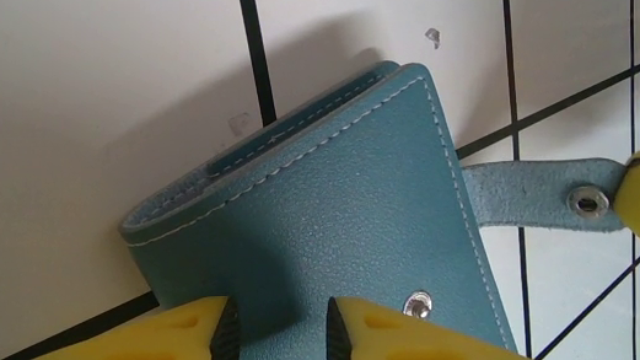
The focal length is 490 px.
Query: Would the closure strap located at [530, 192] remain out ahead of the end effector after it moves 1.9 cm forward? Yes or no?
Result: Yes.
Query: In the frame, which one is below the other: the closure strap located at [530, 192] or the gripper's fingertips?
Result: The gripper's fingertips.
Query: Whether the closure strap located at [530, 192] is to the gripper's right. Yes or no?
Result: Yes.
